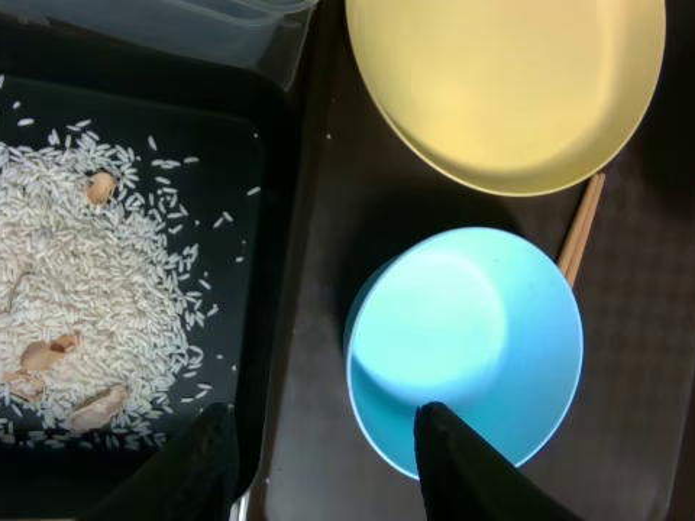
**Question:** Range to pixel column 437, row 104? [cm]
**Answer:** 25.3

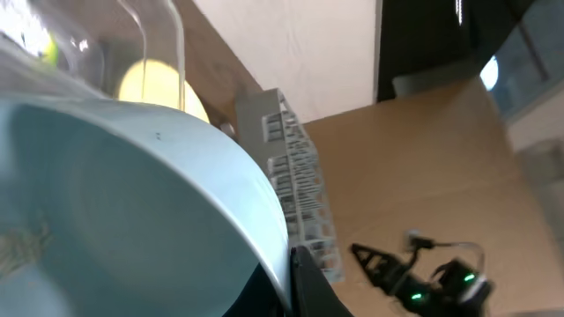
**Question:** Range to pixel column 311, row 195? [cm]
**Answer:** 87.9

